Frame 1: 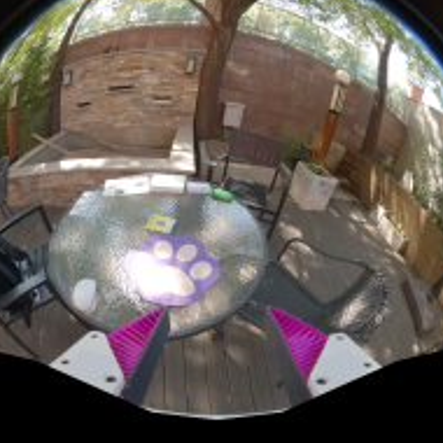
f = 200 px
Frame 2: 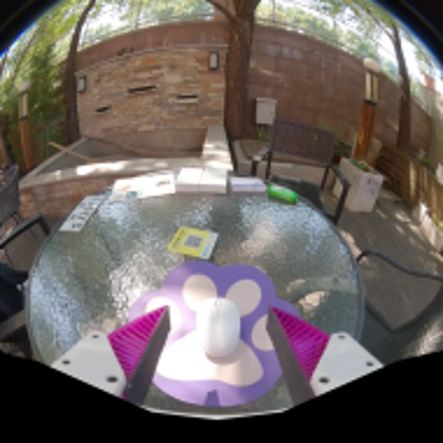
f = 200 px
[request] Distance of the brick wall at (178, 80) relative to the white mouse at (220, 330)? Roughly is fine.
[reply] I'd say 328 cm.
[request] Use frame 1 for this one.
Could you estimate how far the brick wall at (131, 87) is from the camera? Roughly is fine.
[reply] Depth: 255 cm.
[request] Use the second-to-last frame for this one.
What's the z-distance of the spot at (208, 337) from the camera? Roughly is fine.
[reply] Depth: 107 cm.
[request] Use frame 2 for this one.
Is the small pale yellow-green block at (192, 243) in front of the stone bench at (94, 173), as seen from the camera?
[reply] Yes
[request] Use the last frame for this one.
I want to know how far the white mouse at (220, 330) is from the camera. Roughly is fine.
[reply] Estimated at 24 cm.
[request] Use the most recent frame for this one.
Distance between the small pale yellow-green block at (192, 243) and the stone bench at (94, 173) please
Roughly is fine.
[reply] Estimated: 149 cm.
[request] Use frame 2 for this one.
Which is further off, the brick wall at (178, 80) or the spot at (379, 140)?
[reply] The more distant is the spot at (379, 140).
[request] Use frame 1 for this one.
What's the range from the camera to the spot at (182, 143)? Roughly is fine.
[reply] It's roughly 229 cm from the lens.
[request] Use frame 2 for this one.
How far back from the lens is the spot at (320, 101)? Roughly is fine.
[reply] Around 284 cm.
